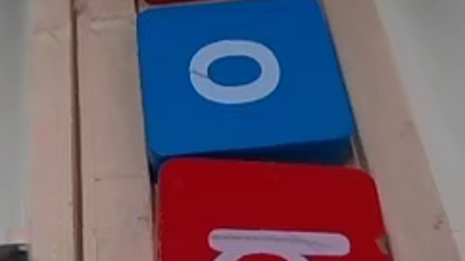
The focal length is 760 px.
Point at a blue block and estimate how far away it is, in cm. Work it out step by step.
Location: (243, 81)
Edge pixels: (143, 93), (341, 76)
Span in the image = √((341 - 143)² + (93 - 76)²) = 199 px
Real span ≈ 2.9 cm
Depth = focal length × real span / span in the image = 760 × 2.9 / 199 = 11.1 cm
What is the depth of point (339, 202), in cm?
9.8
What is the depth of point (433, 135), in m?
0.122
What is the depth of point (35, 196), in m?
0.112
